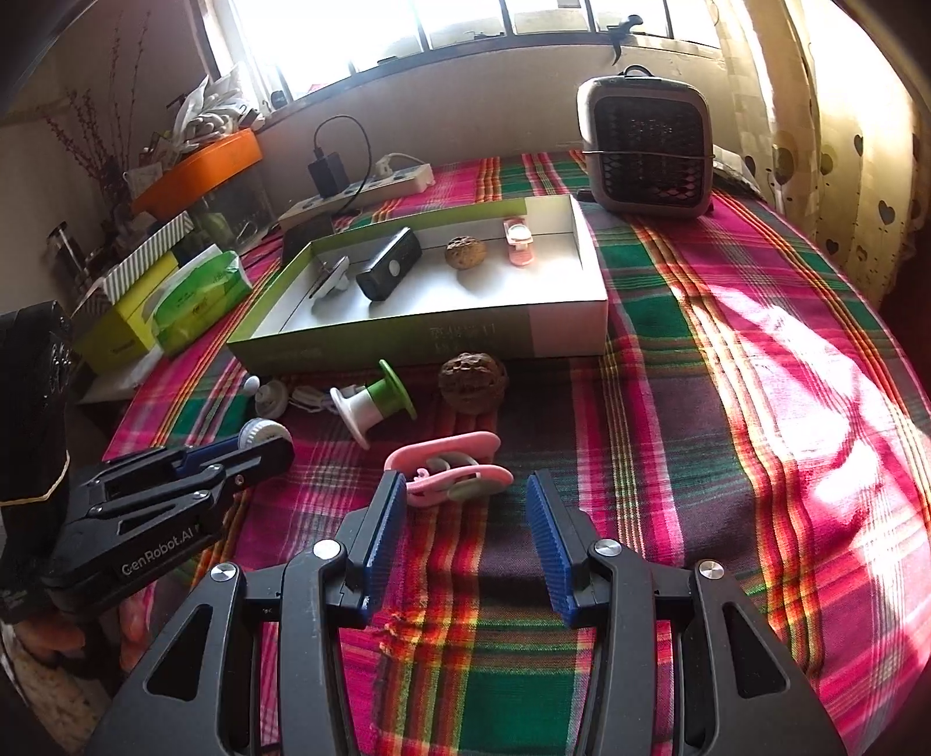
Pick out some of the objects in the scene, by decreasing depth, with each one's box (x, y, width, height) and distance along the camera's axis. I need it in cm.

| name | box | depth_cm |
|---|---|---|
| black power adapter | [308, 147, 41, 52] | 43.5 |
| white power strip | [278, 164, 157, 67] | 41.6 |
| green tissue pack | [145, 245, 107, 111] | 31.1 |
| black rectangular device | [356, 227, 66, 74] | 24.5 |
| pink plastic clip | [504, 217, 31, 50] | 23.1 |
| small space heater | [578, 66, 135, 152] | 20.8 |
| green and white box | [228, 195, 379, 181] | 15.6 |
| pink plastic clip | [384, 431, 130, 77] | 14.1 |

